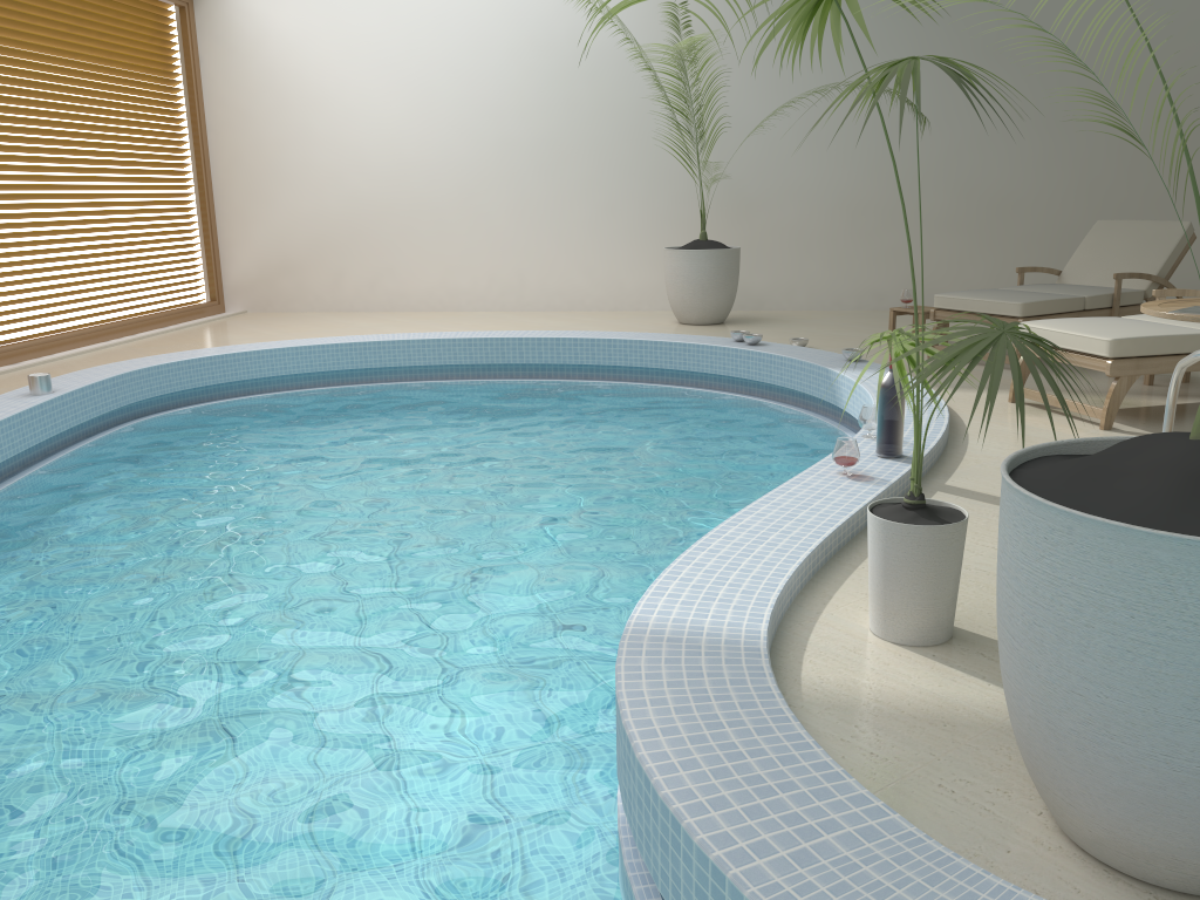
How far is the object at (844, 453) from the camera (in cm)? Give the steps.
Edge pixels: (846, 436), (846, 474)
True span ≈ 14.3 cm
Apparent span = 474 - 436 = 38 px
Focal length ≈ 1040 px
Distance from the camera = focal length × true span / apparent span = 1040 × 14.3 / 38 = 391.4 cm
